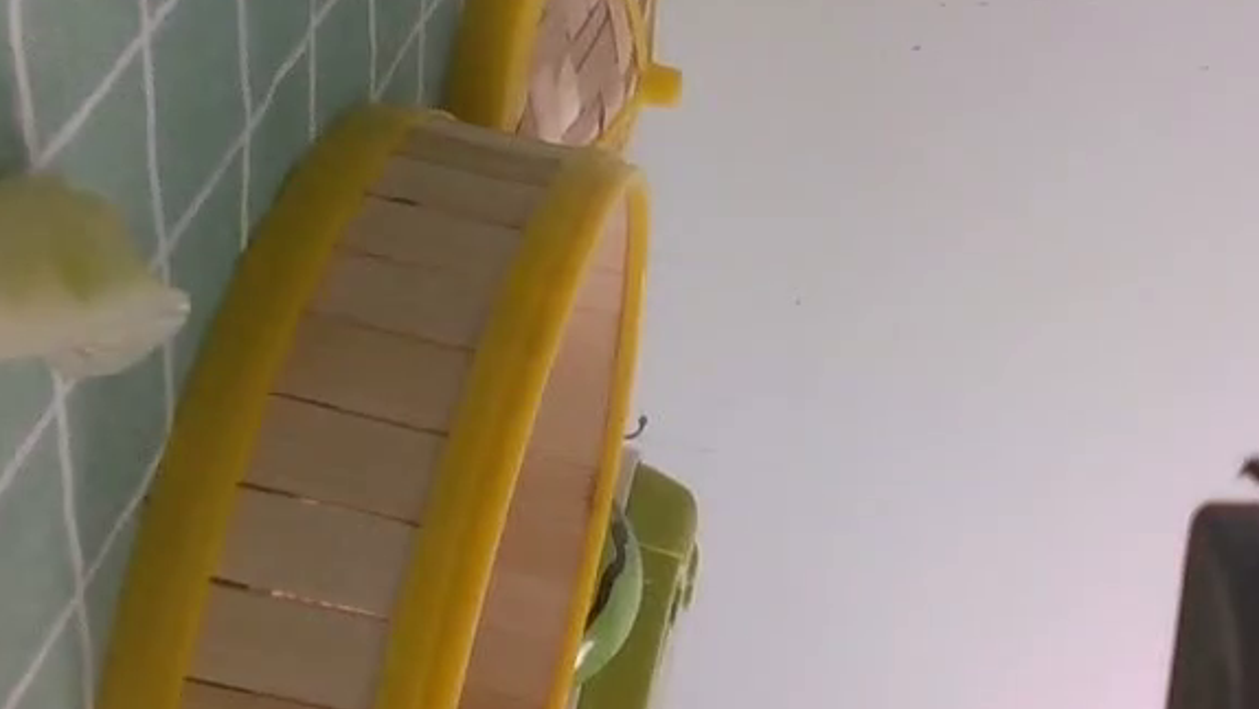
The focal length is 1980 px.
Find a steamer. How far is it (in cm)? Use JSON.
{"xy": [367, 525], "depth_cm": 40.7}
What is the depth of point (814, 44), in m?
0.86
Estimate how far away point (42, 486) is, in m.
0.37
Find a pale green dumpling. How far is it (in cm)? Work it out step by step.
Position in the image: (27, 284)
Edge pixels: (30, 172), (30, 363)
Apparent size = 363 - 172 = 191 px
Real size ≈ 3.0 cm
Distance = focal length · real size / apparent size = 1980 · 3.0 / 191 = 31.1 cm
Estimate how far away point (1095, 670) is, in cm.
99.5
